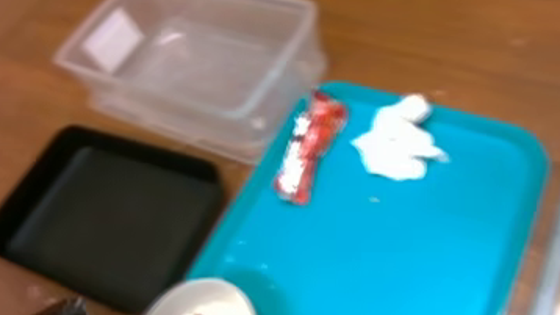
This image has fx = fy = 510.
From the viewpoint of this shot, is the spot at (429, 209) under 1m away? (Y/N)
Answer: Y
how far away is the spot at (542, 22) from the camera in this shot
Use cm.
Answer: 62.1
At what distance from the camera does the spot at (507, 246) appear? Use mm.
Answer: 477
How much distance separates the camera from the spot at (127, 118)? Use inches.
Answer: 29.1
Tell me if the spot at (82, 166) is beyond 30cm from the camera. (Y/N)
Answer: Y
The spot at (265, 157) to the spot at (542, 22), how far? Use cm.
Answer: 39.7
